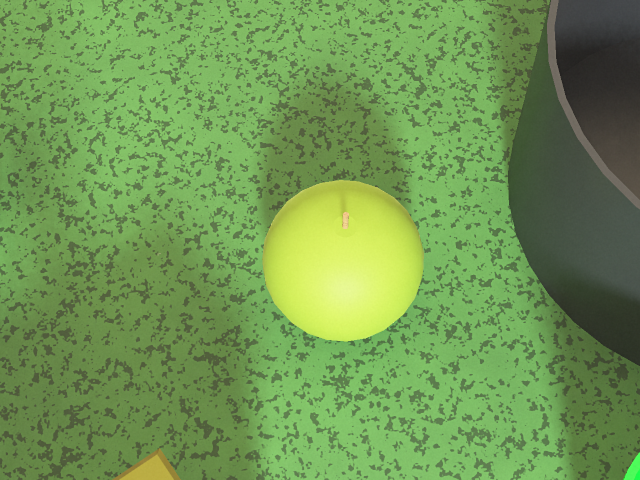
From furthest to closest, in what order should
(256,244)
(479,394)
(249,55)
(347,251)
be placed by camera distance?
1. (249,55)
2. (256,244)
3. (479,394)
4. (347,251)

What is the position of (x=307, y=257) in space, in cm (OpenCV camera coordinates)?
(-0.5, 0.7, 45.7)

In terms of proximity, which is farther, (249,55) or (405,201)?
(249,55)

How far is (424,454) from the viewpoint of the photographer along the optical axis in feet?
1.581

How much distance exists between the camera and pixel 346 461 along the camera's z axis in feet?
1.575

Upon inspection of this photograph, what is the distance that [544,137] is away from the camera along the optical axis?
0.454 m

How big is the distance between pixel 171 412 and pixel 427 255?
0.452 feet

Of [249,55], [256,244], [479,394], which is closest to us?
[479,394]

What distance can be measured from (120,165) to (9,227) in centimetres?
6.0

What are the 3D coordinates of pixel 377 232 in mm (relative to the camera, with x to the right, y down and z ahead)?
(23, -3, 459)

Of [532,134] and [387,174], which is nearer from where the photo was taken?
[532,134]

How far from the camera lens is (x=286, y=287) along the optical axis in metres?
0.464

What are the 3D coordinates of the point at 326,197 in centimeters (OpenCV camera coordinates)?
(0.3, -1.8, 46.8)

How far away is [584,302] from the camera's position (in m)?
0.488

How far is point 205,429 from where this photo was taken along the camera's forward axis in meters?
0.486

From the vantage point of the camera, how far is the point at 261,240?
527 mm

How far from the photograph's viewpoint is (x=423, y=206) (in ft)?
1.757

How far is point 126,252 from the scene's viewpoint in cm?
52.3

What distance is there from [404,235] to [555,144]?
0.236 feet

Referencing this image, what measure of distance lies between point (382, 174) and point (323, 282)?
105 millimetres

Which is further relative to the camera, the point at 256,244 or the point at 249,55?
the point at 249,55

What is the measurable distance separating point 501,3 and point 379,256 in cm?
20.0

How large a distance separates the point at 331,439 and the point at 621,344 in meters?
0.134
